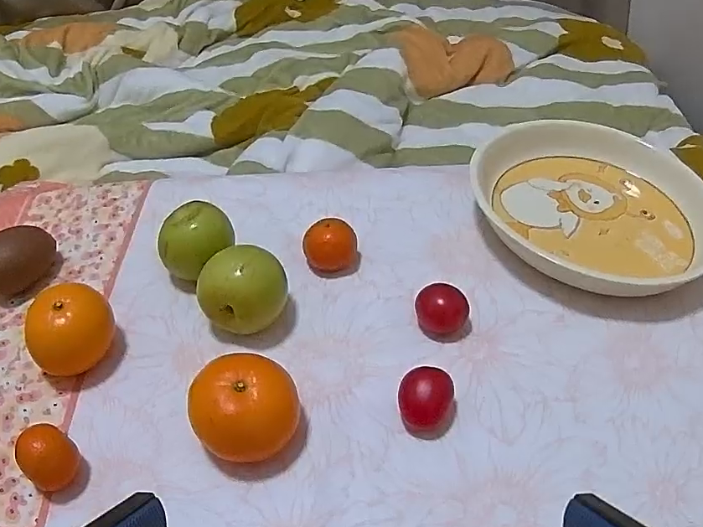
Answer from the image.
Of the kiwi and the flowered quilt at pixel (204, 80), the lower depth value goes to the kiwi.
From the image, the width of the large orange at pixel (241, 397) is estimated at 5.7 cm.
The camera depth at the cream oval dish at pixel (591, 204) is 45.4 cm.
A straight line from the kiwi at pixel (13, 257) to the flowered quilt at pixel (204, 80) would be 71.0 cm long.
